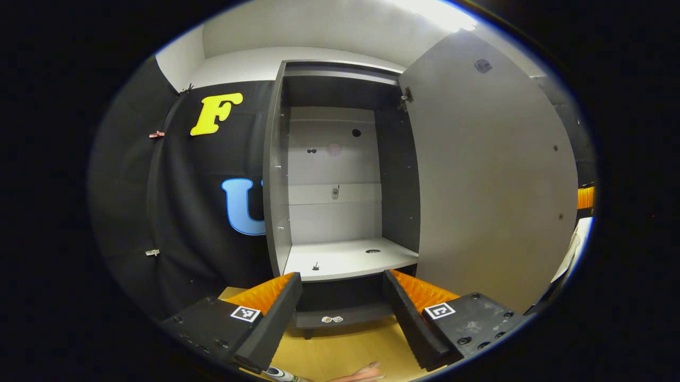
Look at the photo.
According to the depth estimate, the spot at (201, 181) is 63.8 cm from the camera.
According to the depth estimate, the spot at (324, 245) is 58.7 cm from the camera.
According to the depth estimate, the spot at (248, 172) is 72.2 cm from the camera.
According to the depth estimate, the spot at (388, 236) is 61.0 cm from the camera.
